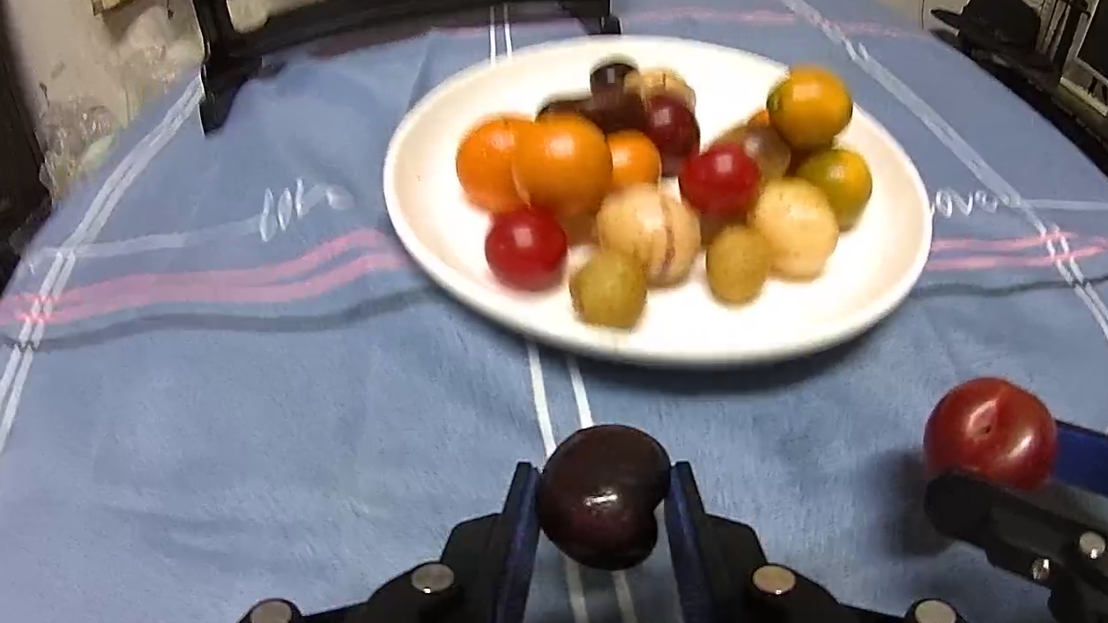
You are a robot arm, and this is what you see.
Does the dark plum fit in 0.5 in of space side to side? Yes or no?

No

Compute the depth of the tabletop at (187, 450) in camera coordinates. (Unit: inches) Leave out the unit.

6.2

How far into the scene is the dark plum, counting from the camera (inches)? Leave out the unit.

4.1

